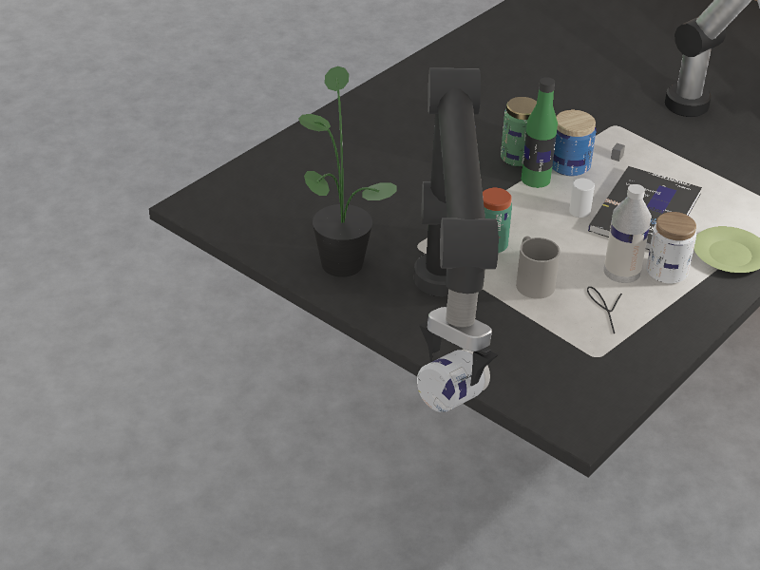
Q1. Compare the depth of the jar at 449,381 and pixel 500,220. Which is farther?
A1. pixel 500,220

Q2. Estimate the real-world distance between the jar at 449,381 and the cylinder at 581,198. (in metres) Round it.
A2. 0.7

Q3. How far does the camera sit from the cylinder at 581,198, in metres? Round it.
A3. 2.7

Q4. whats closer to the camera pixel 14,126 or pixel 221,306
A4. pixel 221,306

